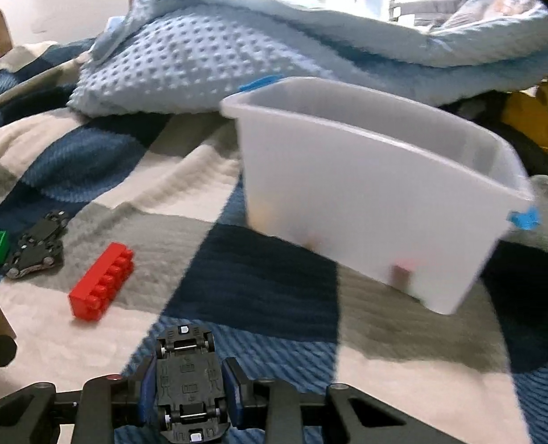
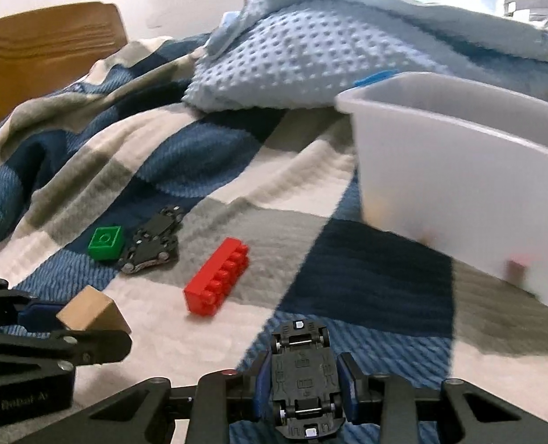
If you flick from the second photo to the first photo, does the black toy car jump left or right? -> left
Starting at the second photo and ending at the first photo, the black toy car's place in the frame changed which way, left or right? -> left
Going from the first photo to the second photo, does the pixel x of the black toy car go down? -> no
